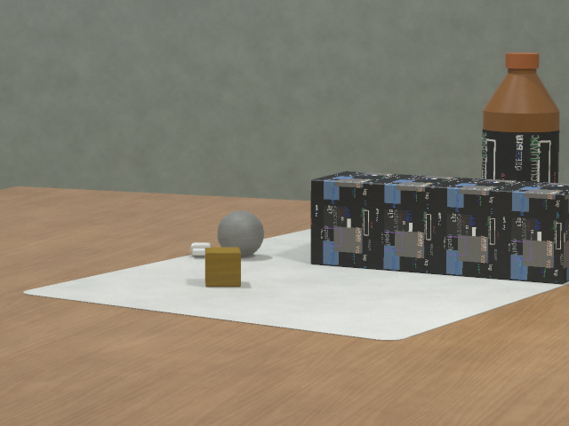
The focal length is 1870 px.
For this image, determine the depth of the box near (442, 225). [meters] Just the number.
Answer: 1.5
What's the length of the vector from the cube near (222, 267) to the box near (442, 225)? [meters] Just the number.
Answer: 0.2
Is the breadth of the cube near (222, 267) smaller than 0.012 meters? Answer yes or no.
Answer: No.
